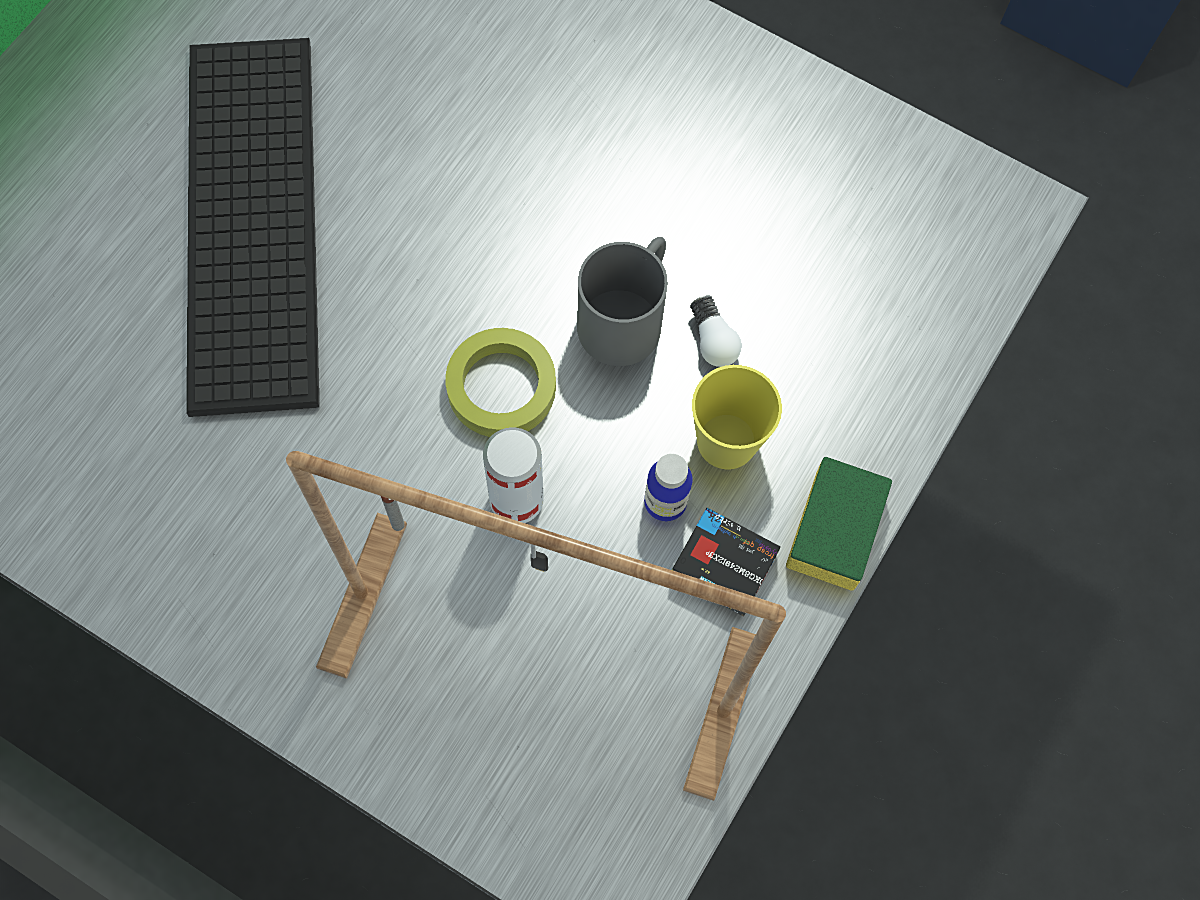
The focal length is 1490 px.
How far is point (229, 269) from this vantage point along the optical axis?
1531 mm

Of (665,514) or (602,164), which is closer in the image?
(665,514)

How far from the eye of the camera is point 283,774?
7.000ft

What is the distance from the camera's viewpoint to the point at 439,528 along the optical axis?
145.7 cm

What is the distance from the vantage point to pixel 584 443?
58.72 inches

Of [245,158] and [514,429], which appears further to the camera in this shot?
[245,158]

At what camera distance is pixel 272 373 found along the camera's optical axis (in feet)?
4.895

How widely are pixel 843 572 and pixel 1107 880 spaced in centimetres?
98.3

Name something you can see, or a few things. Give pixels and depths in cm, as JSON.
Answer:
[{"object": "keyboard", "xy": [251, 229], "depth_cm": 155.1}, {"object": "cup", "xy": [734, 414], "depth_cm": 149.8}]

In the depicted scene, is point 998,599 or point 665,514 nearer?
point 665,514

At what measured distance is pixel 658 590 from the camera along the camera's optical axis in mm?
1441

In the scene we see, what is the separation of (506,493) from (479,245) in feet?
1.064

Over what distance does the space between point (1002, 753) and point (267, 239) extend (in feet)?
4.251

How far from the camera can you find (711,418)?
1.498 metres

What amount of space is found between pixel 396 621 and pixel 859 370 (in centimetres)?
53.0

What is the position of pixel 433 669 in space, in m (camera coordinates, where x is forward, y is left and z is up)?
(1.409, 0.157, -0.207)

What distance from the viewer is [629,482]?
1.478m

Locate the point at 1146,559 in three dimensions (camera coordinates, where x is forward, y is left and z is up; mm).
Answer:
(2273, -832, -167)
